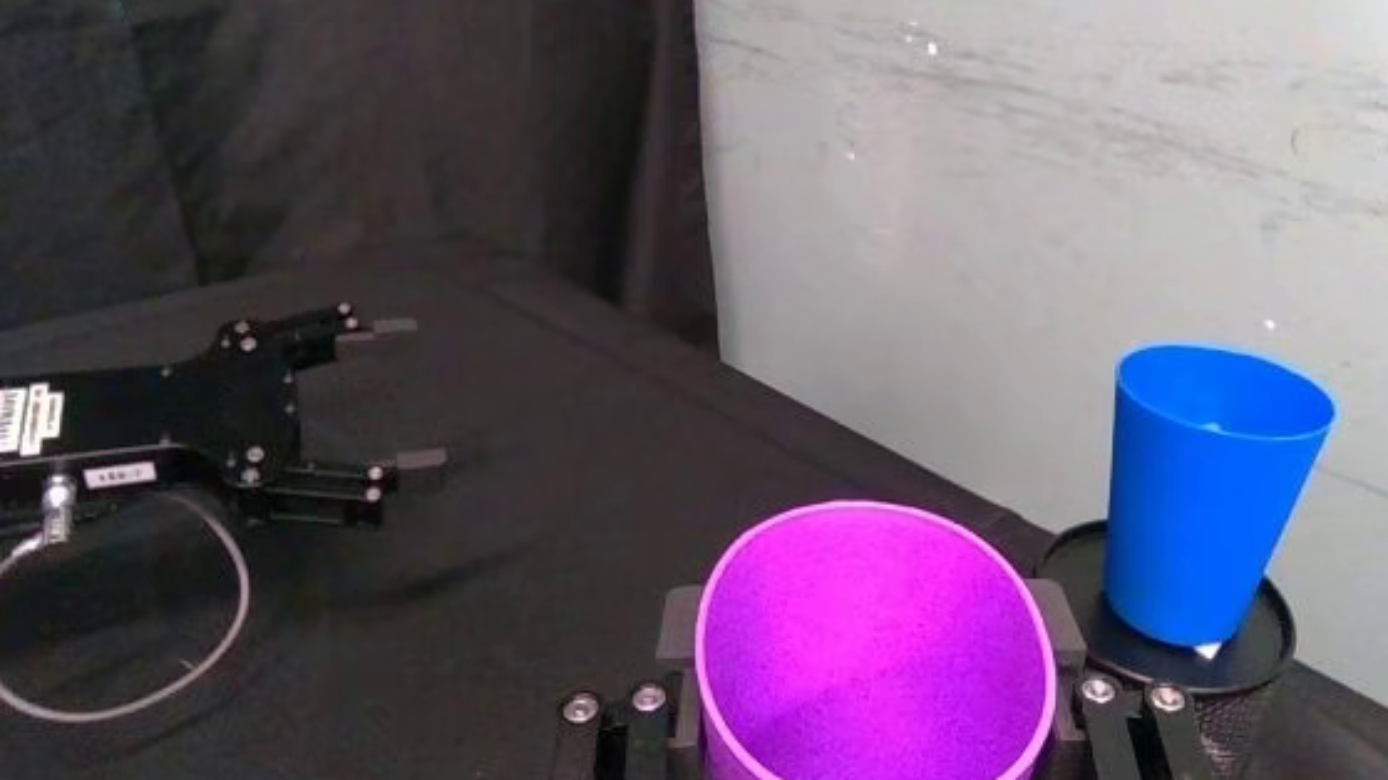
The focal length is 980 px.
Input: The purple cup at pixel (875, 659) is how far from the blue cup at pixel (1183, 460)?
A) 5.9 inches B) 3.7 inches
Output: A
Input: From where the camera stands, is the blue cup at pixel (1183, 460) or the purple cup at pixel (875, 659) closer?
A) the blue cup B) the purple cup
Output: B
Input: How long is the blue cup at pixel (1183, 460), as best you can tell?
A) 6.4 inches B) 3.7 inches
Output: B
